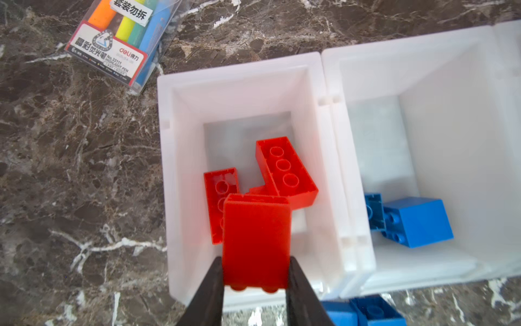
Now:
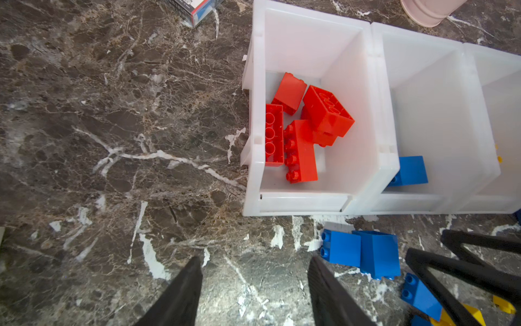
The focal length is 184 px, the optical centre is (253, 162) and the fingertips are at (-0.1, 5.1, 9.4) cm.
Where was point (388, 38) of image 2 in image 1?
[351, 63]
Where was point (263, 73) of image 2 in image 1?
[174, 167]
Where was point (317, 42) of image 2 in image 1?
[258, 91]
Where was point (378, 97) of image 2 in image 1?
[338, 163]
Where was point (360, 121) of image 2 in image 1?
[322, 193]
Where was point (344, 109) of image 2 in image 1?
[303, 168]
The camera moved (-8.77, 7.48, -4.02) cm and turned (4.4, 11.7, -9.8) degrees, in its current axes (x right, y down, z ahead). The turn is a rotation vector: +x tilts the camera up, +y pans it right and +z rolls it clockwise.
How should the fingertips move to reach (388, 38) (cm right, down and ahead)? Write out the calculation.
Match in image 1: (351, 63)
Lens distortion: small
Corrected for the turn = (351, 63) rotated by (-4.4, -11.7, 9.8) degrees = (317, 101)
Disparity in x = 317 - 388 = -71 px
Pixels from centre = 317 - 253 = 64 px
Depth = (focal length · move right - pixels from centre · move ahead) / disparity = (184 · (-8.77) - 64 · (-4.02)) / (-71) = (-1613.68 - (-257.28)) / (-71) = -1356.4 / (-71) = 19.1 cm
Right of the camera ≈ 14.1 cm
Down from the camera ≈ -12.1 cm
Offset = (right, down, depth) - fingertips = (14.1, -12.1, 19.1) - (-0.1, 5.1, 9.4) = (14.2, -17.2, 9.7) cm
Would closing now pinch that exact spot? no
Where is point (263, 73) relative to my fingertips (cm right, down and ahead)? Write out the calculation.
Match in image 1: (174, 167)
Lens distortion: small
Corrected for the turn = (174, 167) rotated by (-4.4, -11.7, 9.8) degrees = (123, 164)
Disparity in x = 123 - 263 = -140 px
Pixels from centre = 123 - 253 = -130 px
Depth = (focal length · move right - pixels from centre · move ahead) / disparity = (184 · (-8.77) - (-130) · (-4.02)) / (-140) = (-1613.68 - 522.6) / (-140) = -2136.28 / (-140) = 15.3 cm
Right of the camera ≈ 0.8 cm
Down from the camera ≈ -6.9 cm
Offset = (right, down, depth) - fingertips = (0.8, -6.9, 15.3) - (-0.1, 5.1, 9.4) = (0.9, -12.0, 5.9) cm
Would closing now pinch that exact spot? no
